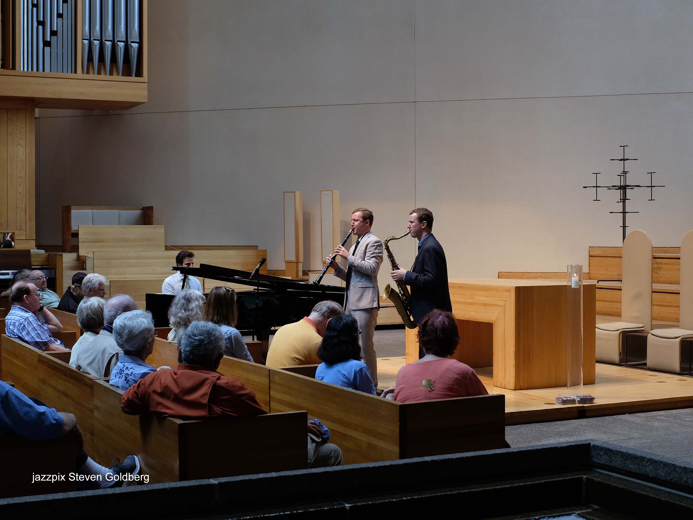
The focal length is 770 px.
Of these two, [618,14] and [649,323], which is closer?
[649,323]

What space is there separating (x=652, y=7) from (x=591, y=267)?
342 centimetres

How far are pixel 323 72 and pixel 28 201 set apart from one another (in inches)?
159

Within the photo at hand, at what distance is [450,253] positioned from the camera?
10006mm

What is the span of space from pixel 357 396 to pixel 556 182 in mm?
7483

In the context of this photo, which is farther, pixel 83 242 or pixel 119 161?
pixel 119 161

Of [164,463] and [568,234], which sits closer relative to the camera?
[164,463]

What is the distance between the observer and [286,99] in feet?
33.7

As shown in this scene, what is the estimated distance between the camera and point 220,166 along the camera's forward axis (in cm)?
1036

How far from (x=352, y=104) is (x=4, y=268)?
15.6 feet

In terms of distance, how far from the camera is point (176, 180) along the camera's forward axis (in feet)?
34.1

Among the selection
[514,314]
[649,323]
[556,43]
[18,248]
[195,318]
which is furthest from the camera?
[556,43]

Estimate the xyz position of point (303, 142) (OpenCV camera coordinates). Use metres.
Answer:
(-0.58, -1.56, 10.27)

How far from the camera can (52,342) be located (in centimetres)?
484

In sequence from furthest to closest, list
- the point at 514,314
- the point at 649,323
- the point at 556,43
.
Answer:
the point at 556,43 > the point at 649,323 > the point at 514,314

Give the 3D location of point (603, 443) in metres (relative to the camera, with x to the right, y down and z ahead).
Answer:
(0.64, 0.46, 1.90)

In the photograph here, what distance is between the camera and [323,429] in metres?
2.94

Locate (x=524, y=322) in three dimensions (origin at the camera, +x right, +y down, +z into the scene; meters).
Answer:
(1.21, 0.42, 5.20)

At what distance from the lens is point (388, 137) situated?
399 inches

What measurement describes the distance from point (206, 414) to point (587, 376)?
3771 mm

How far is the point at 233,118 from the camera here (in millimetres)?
10322

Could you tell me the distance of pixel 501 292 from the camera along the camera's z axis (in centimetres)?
528

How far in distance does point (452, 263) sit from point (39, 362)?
265 inches
